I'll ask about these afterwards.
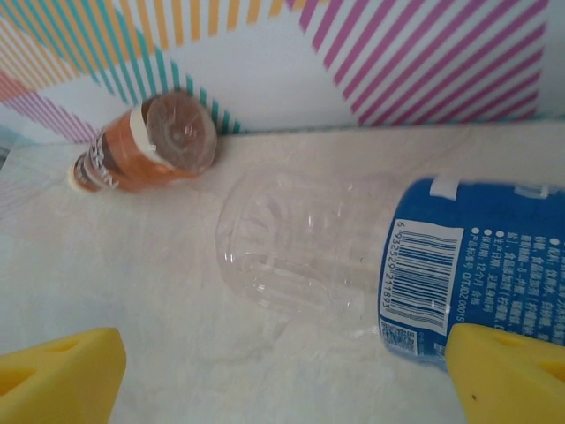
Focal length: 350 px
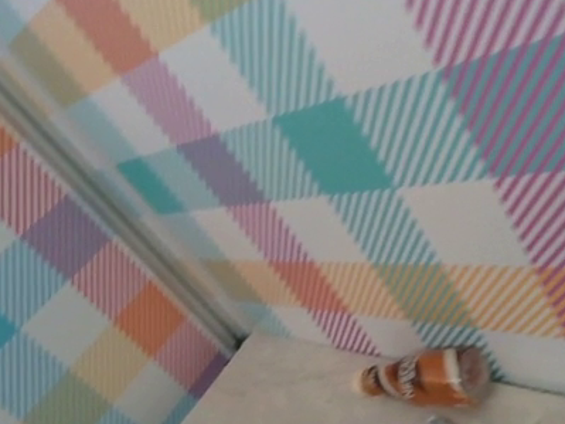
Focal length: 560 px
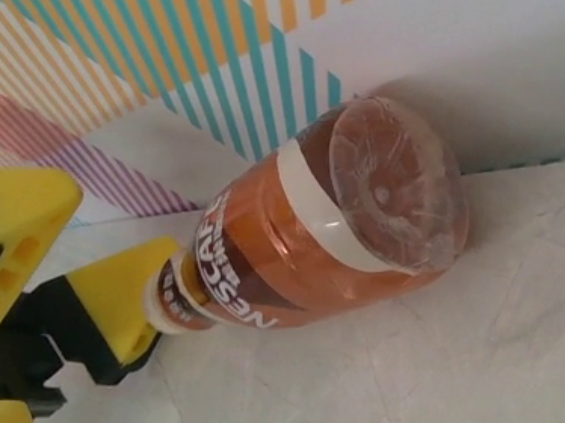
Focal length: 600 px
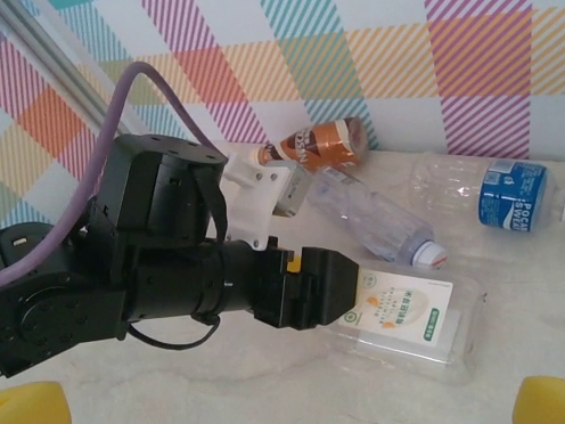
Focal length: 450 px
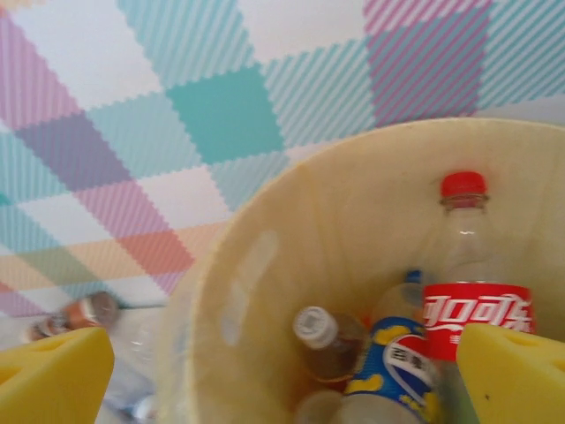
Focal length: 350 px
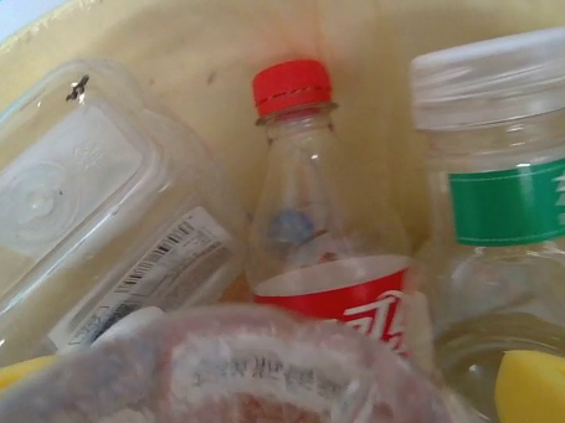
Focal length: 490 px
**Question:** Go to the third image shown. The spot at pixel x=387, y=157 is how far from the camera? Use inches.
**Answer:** About 6.1 inches from the camera.

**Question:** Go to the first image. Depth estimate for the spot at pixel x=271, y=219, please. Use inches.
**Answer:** Maybe 8.3 inches.

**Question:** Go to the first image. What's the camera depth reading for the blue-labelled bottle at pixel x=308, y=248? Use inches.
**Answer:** Approximately 7.5 inches.

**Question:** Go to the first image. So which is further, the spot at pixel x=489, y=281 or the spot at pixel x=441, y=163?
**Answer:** The spot at pixel x=441, y=163 lies farther out.

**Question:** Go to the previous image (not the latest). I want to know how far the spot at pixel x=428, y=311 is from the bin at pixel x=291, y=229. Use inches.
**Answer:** About 4.3 inches, straight-line.

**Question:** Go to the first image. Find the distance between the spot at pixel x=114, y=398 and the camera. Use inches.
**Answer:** Close to 3.5 inches.

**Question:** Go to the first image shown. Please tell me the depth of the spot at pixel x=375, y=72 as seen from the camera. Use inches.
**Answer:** 6.5 inches, roughly.

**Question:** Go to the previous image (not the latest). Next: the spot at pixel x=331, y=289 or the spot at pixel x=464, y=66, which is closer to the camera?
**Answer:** It's the spot at pixel x=464, y=66.

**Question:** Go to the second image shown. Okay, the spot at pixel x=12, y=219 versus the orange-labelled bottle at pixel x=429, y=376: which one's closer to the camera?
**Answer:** The nearer one is the orange-labelled bottle at pixel x=429, y=376.

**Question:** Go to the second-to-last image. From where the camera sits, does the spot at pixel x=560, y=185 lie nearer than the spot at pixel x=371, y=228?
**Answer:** Yes

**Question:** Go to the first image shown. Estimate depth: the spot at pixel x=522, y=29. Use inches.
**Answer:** About 4.8 inches from the camera.

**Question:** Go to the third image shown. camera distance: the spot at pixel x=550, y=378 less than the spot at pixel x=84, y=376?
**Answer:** Yes

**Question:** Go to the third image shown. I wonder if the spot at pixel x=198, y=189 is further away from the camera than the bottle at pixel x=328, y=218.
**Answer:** Yes

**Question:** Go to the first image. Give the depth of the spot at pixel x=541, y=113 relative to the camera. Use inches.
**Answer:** The depth is 6.2 inches.

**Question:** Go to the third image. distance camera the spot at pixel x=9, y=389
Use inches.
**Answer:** About 9.4 inches.

